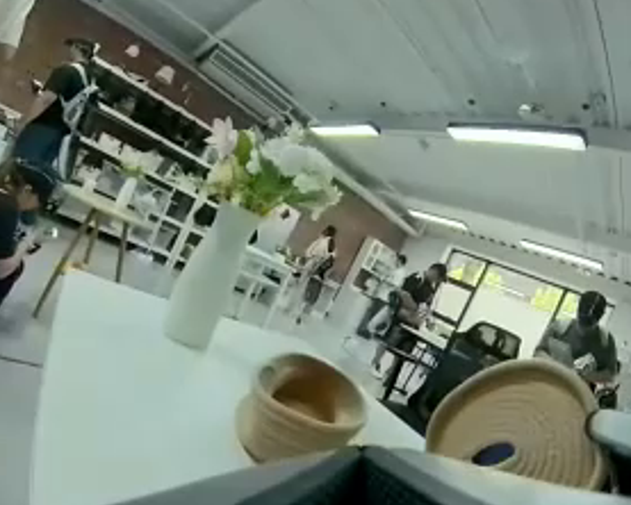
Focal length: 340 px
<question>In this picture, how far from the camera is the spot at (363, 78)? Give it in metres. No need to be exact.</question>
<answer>3.4 m</answer>
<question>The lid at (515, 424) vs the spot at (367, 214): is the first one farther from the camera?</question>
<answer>no</answer>
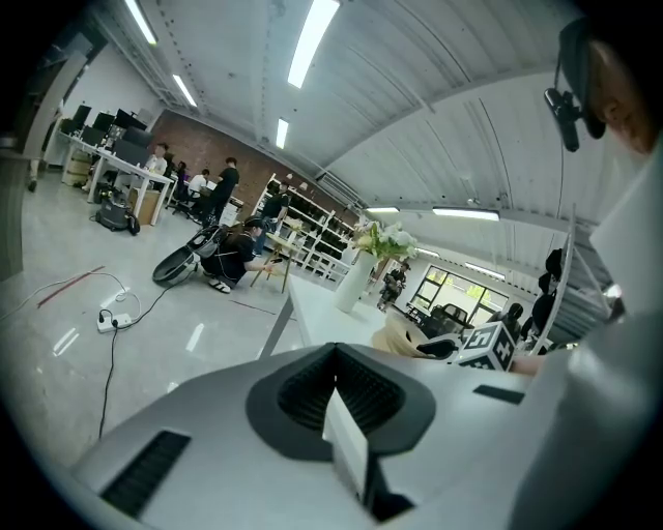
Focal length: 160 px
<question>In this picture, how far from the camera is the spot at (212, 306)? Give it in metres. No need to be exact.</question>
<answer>1.2 m</answer>
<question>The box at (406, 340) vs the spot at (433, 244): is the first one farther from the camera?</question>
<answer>no</answer>
